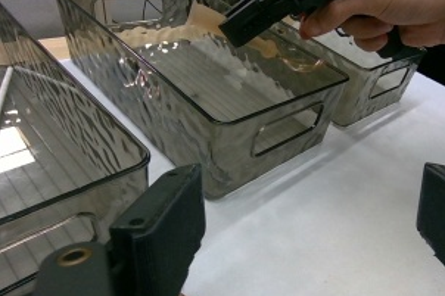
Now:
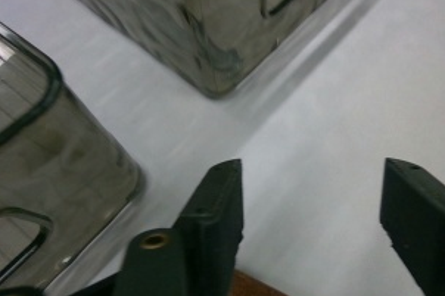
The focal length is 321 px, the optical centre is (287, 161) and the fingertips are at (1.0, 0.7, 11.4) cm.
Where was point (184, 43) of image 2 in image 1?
[201, 162]
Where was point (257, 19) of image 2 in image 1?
[246, 158]
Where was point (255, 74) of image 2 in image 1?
[239, 190]
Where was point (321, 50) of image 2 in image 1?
[285, 185]
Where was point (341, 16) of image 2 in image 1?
[301, 168]
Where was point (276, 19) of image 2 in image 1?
[258, 160]
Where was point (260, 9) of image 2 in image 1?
[249, 152]
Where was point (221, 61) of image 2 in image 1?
[220, 177]
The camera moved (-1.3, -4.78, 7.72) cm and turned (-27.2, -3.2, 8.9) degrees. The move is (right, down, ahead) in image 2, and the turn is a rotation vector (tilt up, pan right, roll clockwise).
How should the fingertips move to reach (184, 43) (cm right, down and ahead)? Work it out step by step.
Match in image 1: (201, 162)
Lens distortion: small
Without the rotation = (201, 162) rotated by (27.2, 3.2, -8.9) degrees = (200, 13)
Parallax in y = 13 − 43 = -30 px
Pixels from centre = 13 − 161 = -148 px
Depth = (focal length × move down − pixels from centre × move ahead) ÷ parallax = (321 × (-4.78) − (-148) × 7.72) ÷ (-30) = (-1534.38 − (-1142.56)) ÷ (-30) = -391.82 ÷ (-30) = 13.1 cm
Right of the camera = (x − centre x) × depth ÷ focal length = (184 − 287) × 13.1 ÷ 321 = -4.2 cm
Down from the camera = (y − centre y) × depth ÷ focal length = (43 − 161) × 13.1 ÷ 321 = -4.8 cm
From the fingertips = (right, down, depth) − fingertips = (-4.2, -4.8, 13.1) − (1.0, 0.7, 11.4) = (-5.2, -5.5, 1.7) cm
Would closing now pinch that exact spot? no
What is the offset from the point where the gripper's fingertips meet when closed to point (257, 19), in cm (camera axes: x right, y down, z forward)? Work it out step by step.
Match in image 1: (246, 158)
Lens distortion: small, but the shift is too small to rely on once the turn is undone
Depth ≈ 14.2 cm
Right of the camera = (x − centre x) × depth ÷ focal length = (257 − 287) × 14.2 ÷ 321 = -1.3 cm
Down from the camera = (y − centre y) × depth ÷ focal length = (19 − 161) × 14.2 ÷ 321 = -6.3 cm
From the fingertips = (right, down, depth) − fingertips = (-1.3, -6.3, 14.2) − (1.0, 0.7, 11.4) = (-2.3, -7.0, 2.8) cm
Would closing now pinch that exact spot? no
